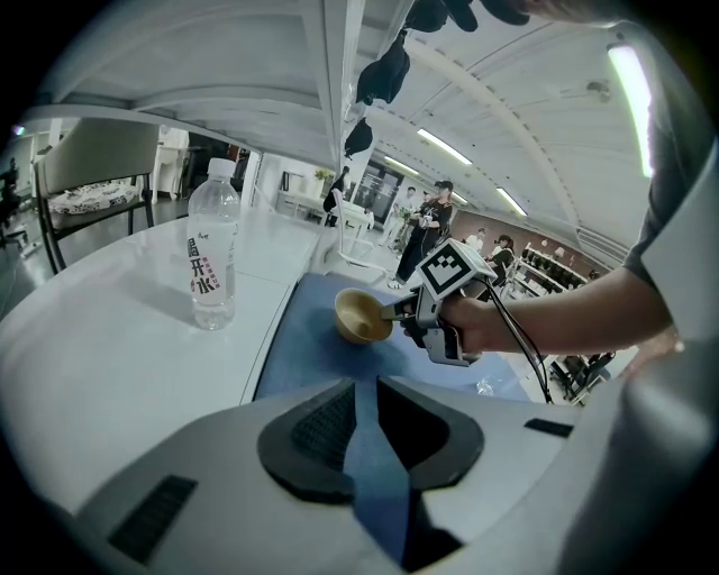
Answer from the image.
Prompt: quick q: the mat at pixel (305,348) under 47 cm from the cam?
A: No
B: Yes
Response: B

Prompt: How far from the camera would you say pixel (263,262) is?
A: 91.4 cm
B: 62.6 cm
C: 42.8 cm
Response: C

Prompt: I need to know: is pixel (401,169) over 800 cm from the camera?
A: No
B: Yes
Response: A

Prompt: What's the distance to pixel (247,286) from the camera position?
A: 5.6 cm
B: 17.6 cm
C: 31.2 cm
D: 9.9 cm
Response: C

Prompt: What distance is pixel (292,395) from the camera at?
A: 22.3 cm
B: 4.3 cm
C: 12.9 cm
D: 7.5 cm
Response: D

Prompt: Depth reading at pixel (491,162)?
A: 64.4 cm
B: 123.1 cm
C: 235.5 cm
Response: C

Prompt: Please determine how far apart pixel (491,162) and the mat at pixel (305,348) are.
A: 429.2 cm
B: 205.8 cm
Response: A

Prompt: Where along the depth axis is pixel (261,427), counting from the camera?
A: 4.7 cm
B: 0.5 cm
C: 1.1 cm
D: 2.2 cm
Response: A

